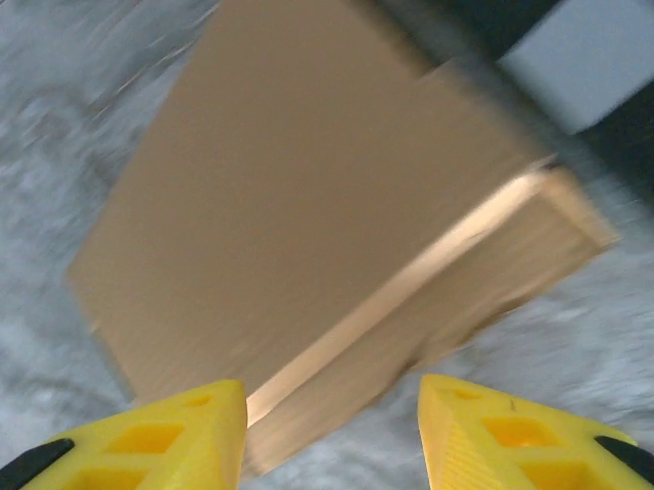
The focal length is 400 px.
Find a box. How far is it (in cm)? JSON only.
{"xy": [325, 211], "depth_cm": 17.5}
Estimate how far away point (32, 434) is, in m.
0.468
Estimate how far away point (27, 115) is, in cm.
38.0
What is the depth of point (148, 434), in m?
0.072
